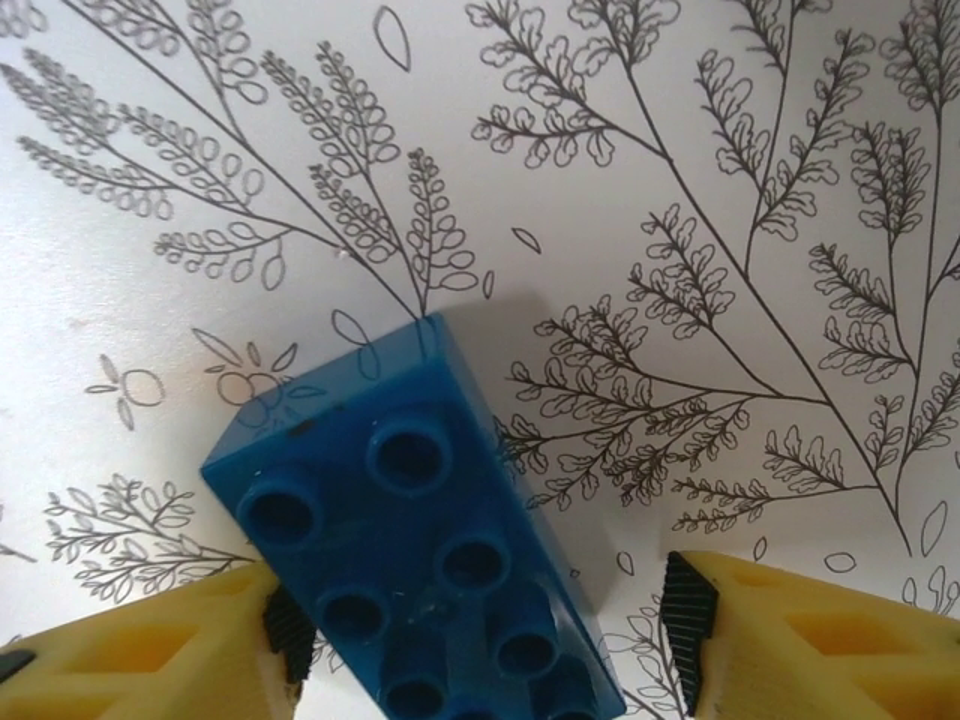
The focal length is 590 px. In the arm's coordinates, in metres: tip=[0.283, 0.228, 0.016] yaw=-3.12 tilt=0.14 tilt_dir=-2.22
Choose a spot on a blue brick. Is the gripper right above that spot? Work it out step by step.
Blue brick: at (420, 555)
Spot straight below the gripper: (491, 582)
Error right in the image ≈ -0.011 m
Error up in the image ≈ 0.017 m
Image right, in the arm's axes = (cos(yaw), sin(yaw)) = (cos(-3.12), sin(-3.12)) = (-1.000, -0.022)
Image up, in the arm's axes = (-sin(yaw), cos(yaw)) = (0.022, -1.000)
Move = error right × image right + error up × image up = -0.011 × (-1.000, -0.022) + 0.017 × (0.022, -1.000) = (0.011, -0.017) m
Target = tip + move = (0.283, 0.228) + (0.011, -0.017) = (0.294, 0.211) m
Length of the move = √(0.011² + (-0.017)²) = 0.02025 m
Lined up (within 0.02 m)? 0.02025 ≥ 0.02, so no
